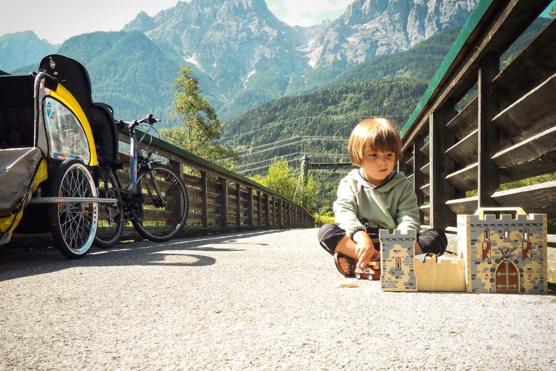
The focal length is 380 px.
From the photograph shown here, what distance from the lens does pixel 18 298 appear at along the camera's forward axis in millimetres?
1407

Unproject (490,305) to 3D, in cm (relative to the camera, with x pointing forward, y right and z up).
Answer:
(130, 73, -41)

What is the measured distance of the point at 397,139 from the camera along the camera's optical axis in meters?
1.97

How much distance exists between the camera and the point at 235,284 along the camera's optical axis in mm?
1649

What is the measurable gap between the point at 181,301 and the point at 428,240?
3.95 ft

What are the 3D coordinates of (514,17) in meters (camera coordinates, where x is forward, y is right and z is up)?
(1.84, 1.16, 0.82)

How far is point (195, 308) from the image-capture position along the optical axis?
1.27 meters

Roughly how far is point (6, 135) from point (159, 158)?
2.22 metres

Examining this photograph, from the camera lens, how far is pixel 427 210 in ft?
12.6

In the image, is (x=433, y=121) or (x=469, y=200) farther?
(x=433, y=121)

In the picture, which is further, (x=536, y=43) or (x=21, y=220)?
(x=21, y=220)

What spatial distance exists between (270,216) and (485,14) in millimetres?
10058

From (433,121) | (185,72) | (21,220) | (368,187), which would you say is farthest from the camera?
(185,72)

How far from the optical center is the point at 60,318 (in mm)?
1167

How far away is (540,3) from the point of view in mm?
1724

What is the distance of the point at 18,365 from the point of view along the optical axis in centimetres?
83

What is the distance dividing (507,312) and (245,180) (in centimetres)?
723

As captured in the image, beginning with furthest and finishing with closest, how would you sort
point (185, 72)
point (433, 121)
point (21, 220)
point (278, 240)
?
point (185, 72), point (278, 240), point (433, 121), point (21, 220)

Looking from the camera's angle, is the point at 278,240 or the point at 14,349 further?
the point at 278,240

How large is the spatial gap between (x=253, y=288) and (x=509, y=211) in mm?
1540

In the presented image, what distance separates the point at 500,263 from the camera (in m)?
1.46

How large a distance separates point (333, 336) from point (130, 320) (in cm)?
61

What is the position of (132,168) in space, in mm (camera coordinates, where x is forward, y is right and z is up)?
(3607, -1395, 166)
